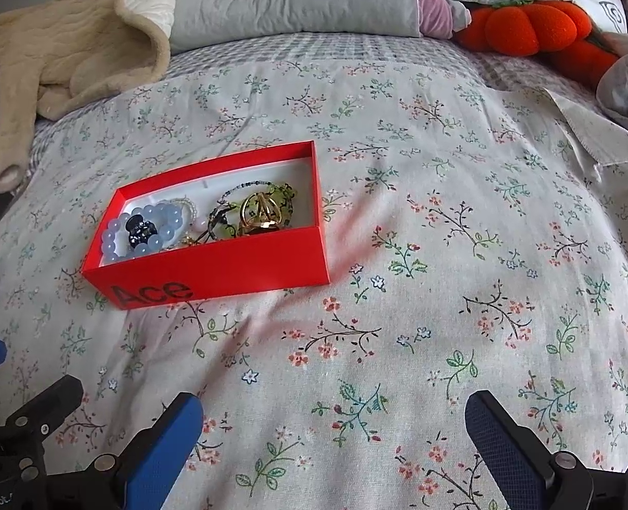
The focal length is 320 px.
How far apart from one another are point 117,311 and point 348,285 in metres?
0.197

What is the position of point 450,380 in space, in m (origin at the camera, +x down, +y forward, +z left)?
(0.074, 0.168, -0.083)

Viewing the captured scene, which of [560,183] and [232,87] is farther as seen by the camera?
[232,87]

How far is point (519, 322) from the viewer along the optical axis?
0.181 meters

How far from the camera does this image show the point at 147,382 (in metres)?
0.184

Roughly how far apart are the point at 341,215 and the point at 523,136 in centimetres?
29.3

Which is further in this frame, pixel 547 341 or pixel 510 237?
pixel 510 237

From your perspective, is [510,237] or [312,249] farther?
[510,237]

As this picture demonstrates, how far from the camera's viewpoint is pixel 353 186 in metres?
0.279

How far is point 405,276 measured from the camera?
0.707ft

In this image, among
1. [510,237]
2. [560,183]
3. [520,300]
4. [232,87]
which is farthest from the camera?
[232,87]

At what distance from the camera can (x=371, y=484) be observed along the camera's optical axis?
13.6 cm

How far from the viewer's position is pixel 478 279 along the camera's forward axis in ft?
0.689

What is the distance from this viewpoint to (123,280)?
19.9 centimetres

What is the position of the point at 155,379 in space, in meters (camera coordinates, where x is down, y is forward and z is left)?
(0.080, 0.185, 0.110)

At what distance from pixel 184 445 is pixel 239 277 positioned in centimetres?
13.1

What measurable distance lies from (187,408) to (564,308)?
246 mm

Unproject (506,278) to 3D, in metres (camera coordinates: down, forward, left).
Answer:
(0.013, 0.206, -0.143)

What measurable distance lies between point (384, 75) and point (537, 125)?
22.1 centimetres

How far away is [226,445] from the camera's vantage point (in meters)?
0.156

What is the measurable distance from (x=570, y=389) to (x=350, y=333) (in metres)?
0.158

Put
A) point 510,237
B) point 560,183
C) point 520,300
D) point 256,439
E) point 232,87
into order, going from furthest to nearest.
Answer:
1. point 232,87
2. point 560,183
3. point 510,237
4. point 520,300
5. point 256,439

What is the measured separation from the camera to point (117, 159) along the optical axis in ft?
1.345
